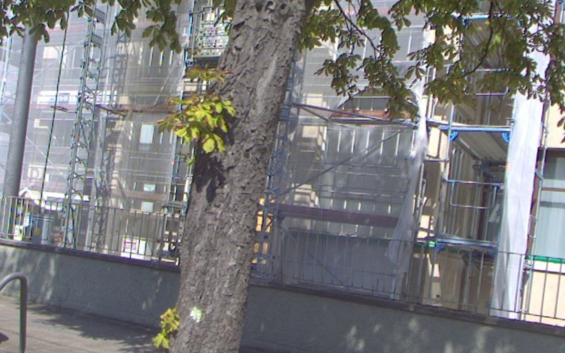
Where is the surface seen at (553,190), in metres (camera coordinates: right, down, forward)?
(6.47, 0.36, 16.61)

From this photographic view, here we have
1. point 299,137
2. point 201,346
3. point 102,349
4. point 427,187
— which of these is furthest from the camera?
point 299,137

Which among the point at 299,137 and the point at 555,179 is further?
the point at 555,179

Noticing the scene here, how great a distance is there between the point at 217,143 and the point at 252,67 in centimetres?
57

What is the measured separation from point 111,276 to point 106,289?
223 millimetres

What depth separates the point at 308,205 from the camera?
15.4 m

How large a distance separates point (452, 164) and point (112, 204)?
879 centimetres

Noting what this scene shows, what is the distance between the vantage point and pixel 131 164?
18.3 metres

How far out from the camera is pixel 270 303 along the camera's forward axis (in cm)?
911

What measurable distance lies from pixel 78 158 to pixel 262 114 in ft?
43.8

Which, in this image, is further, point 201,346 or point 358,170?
point 358,170

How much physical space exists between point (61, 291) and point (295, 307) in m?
4.32

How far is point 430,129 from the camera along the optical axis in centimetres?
1389

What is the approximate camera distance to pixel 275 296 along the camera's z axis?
29.8 feet

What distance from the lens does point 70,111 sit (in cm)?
1761

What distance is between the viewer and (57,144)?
1972 cm

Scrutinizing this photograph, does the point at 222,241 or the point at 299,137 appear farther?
the point at 299,137

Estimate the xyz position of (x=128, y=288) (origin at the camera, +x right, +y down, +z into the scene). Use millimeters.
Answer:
(-2390, 1668, 10279)

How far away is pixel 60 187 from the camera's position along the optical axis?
17380mm

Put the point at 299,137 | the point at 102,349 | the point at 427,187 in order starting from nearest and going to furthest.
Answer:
the point at 102,349 → the point at 427,187 → the point at 299,137

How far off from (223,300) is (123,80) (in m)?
14.7

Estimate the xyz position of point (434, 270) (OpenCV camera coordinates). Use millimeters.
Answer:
(2792, 1684, 12543)

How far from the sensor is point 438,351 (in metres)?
8.00
